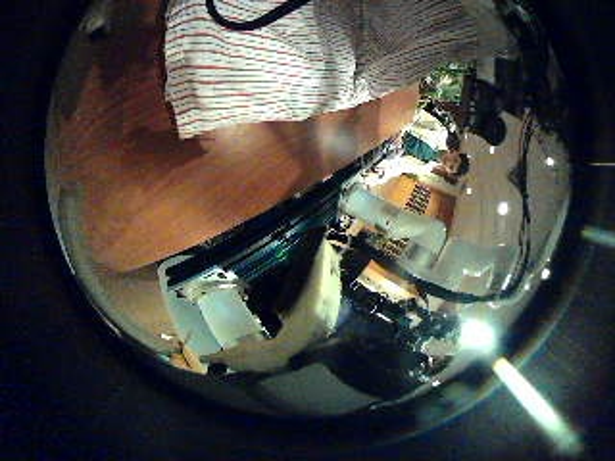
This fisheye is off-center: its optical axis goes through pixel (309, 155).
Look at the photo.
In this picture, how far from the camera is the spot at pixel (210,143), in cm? 9.7 cm
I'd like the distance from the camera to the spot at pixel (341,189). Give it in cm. 39.7 cm
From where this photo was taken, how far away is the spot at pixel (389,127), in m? 0.381 m
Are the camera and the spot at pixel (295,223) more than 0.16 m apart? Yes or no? yes
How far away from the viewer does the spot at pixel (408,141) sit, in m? 1.028 m
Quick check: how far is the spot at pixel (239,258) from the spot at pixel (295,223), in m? 0.142 m
